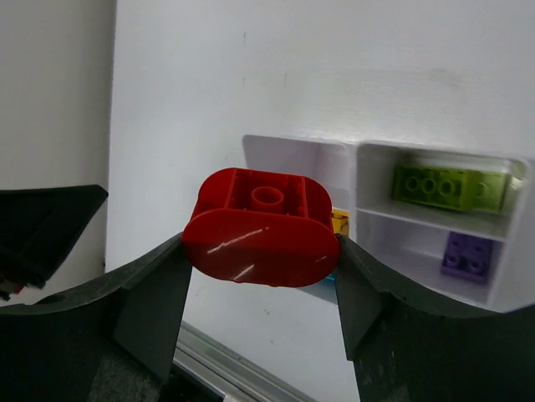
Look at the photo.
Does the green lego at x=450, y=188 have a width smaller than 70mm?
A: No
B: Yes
B
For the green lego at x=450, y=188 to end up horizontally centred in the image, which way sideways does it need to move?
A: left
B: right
A
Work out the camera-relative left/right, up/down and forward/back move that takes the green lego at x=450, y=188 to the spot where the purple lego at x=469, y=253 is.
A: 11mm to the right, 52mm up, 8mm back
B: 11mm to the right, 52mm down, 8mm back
B
